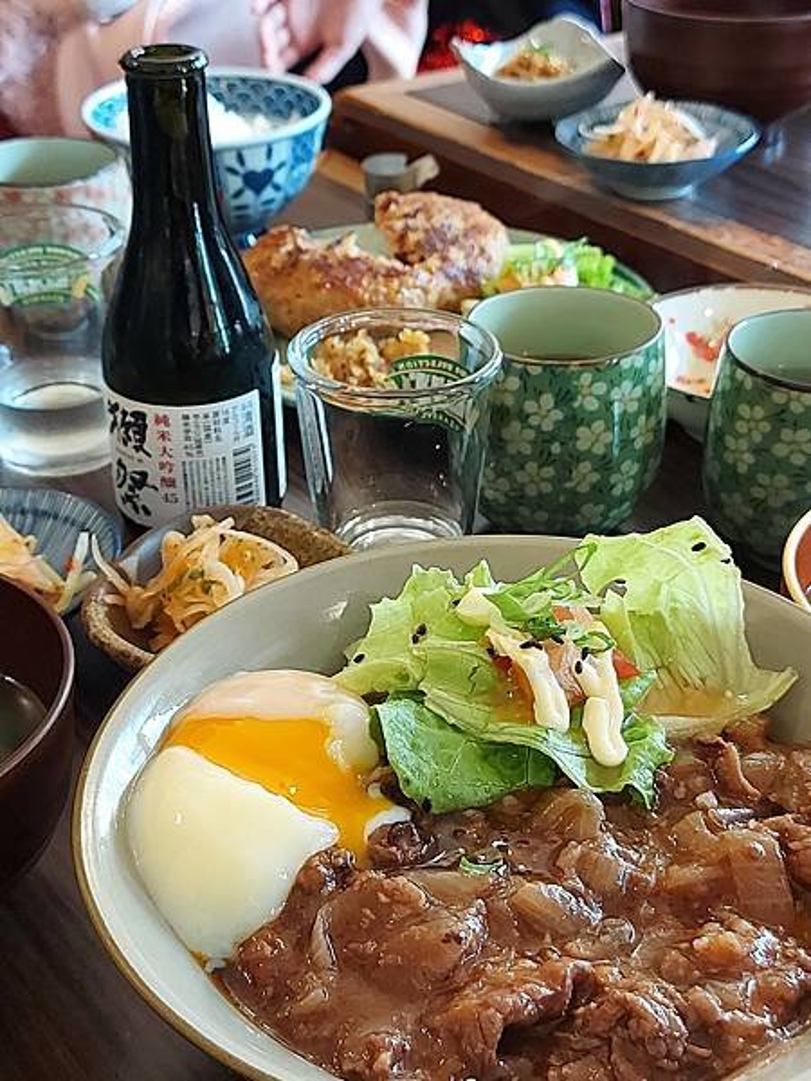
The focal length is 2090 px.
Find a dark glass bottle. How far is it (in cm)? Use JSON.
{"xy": [186, 319], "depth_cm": 68.6}
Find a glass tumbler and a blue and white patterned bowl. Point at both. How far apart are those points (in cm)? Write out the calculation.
Glass tumbler: pixel (393, 422), depth ≈ 68.0 cm
Blue and white patterned bowl: pixel (244, 159), depth ≈ 85.5 cm
Gap in the image plane ≈ 13.3 cm
Depth gap = 85.5 - 68.0 = 17.5 cm
Straight-line distance = √(gap in the image plane² + depth gap²) = √(13.3² + 17.5²) = 22.0 cm
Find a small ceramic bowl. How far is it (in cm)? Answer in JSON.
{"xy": [148, 564], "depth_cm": 66.3}
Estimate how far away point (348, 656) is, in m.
0.592
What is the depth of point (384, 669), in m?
0.577
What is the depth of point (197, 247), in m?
0.685
